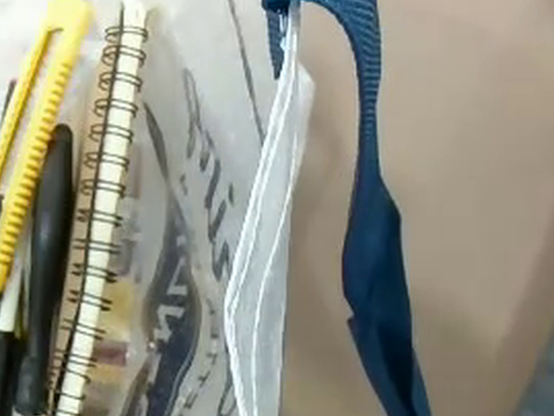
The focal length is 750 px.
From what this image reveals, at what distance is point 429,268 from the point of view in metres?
0.35

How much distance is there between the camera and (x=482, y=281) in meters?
0.36

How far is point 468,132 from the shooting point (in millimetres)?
366

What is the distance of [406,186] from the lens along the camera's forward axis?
359 mm

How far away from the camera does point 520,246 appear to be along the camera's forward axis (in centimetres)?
36.0

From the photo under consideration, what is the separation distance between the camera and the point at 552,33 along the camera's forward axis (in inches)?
14.88

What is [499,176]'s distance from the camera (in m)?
0.36
